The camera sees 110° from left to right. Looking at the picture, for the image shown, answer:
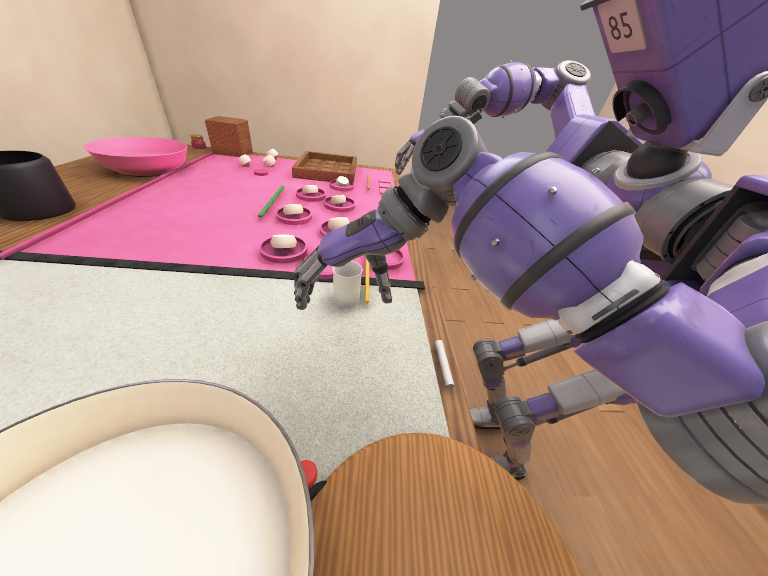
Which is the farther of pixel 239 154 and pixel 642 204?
pixel 239 154

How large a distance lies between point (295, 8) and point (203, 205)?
141.0 cm

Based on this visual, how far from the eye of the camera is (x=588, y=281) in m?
0.177

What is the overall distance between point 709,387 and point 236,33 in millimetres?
2314

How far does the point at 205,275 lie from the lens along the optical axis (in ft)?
2.073

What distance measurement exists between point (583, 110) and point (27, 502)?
1.067 metres

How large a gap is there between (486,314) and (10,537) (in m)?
1.841

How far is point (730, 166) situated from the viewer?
1.215m

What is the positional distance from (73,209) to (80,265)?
36.8 cm

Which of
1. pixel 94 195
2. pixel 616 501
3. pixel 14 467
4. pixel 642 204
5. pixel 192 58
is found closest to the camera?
pixel 14 467

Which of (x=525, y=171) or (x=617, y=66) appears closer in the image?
(x=525, y=171)

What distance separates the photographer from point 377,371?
48.3 cm

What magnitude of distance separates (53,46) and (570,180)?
201.2cm

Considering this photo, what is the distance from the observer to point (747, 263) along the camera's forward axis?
286 millimetres

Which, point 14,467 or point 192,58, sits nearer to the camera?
point 14,467

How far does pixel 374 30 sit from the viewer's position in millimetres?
1570

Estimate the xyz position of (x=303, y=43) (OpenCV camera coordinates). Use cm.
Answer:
(-47.5, -144.3, 159.2)

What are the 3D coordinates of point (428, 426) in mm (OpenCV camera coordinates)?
(69, 214, 416)

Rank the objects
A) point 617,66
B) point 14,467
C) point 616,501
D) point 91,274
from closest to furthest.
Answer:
point 14,467, point 617,66, point 91,274, point 616,501

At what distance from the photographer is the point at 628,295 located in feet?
0.562

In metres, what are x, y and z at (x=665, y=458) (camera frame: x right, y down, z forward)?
(1.213, 0.735, 1.163)

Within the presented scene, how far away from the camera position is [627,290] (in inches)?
6.78

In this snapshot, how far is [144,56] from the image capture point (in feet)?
5.197
